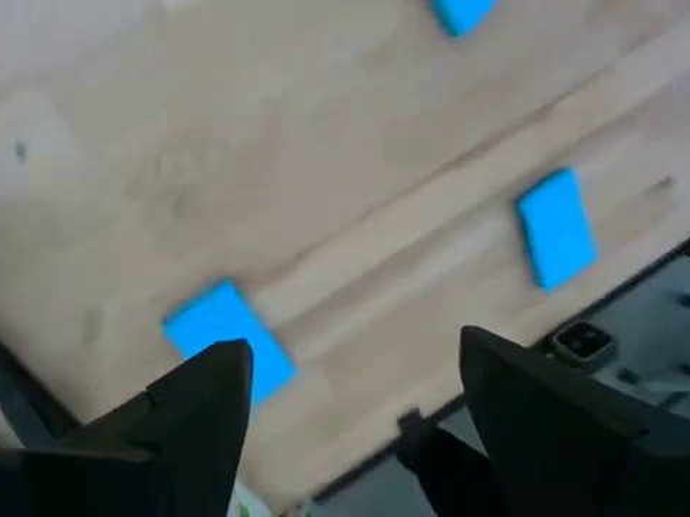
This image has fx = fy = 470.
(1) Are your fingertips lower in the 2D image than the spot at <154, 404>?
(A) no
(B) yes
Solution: (A) no
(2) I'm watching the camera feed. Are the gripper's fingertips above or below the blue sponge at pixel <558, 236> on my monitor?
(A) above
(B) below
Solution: (B) below
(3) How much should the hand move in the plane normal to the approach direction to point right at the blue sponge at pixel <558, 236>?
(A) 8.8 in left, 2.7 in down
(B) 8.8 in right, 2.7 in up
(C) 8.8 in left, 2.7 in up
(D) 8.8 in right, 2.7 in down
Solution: (D) 8.8 in right, 2.7 in down
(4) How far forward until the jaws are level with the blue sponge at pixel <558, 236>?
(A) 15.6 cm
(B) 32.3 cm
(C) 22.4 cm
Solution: (B) 32.3 cm
